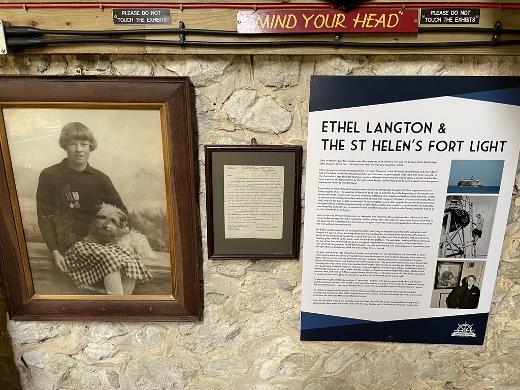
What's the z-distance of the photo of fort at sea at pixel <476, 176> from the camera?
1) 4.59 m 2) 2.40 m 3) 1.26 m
3
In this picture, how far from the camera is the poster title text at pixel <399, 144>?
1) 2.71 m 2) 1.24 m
2
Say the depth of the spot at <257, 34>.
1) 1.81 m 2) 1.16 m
2
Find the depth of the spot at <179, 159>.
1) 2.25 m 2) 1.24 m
2
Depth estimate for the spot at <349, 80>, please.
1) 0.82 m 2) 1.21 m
2
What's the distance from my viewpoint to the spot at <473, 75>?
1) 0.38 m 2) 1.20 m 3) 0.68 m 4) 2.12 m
2
